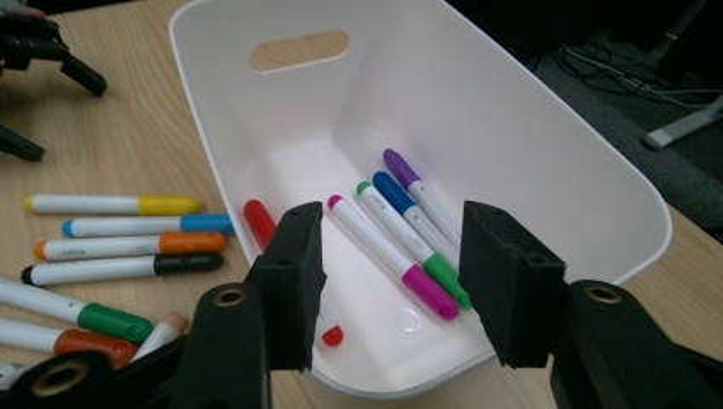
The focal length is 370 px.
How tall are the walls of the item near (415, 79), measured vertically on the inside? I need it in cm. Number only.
14.3
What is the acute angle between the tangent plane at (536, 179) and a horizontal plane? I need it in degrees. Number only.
90
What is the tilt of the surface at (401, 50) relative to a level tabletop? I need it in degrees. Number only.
82
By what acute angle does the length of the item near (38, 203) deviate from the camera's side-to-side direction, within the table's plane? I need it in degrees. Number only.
1
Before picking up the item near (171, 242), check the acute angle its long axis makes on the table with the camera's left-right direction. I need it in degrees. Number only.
6
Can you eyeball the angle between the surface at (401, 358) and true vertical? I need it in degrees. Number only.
89
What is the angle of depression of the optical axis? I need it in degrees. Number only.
54
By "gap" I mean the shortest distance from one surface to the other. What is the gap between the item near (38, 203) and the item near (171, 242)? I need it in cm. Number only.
2.3
